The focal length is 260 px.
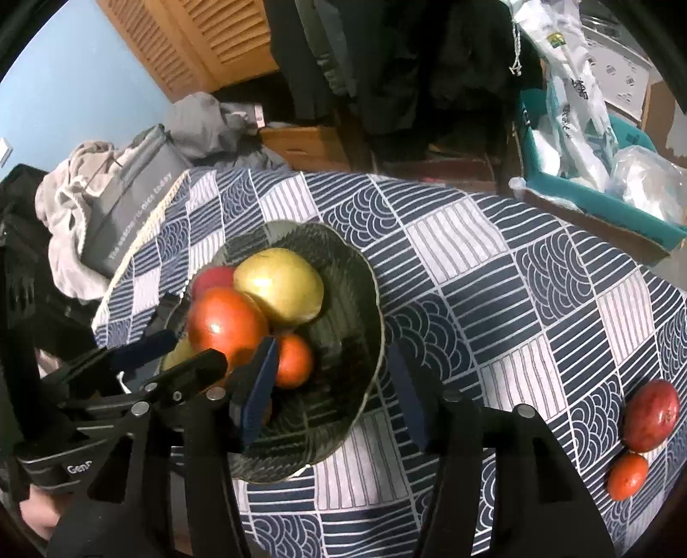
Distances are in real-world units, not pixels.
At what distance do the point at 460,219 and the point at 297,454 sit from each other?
25.3 cm

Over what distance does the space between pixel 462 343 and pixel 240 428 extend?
0.162 metres

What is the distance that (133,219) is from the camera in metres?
0.438

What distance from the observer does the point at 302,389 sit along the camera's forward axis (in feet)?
0.718

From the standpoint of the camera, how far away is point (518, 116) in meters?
0.301

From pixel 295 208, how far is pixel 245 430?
28.0 centimetres

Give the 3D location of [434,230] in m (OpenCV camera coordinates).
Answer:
(0.093, -0.043, 0.226)

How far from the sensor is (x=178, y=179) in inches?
18.08

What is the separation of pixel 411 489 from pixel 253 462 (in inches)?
5.56

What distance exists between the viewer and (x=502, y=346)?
0.538 feet

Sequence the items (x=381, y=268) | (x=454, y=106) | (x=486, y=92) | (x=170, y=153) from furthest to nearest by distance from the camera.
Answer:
(x=170, y=153), (x=454, y=106), (x=486, y=92), (x=381, y=268)

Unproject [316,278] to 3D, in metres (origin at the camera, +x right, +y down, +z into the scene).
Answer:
(-0.013, 0.001, 0.226)

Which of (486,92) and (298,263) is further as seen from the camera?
(486,92)

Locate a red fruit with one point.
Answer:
(651,416)

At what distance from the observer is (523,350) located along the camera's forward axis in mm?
160

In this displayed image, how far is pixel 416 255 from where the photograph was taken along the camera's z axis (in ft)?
0.738

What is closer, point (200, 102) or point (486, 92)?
point (486, 92)

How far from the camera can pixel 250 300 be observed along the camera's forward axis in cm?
18.1
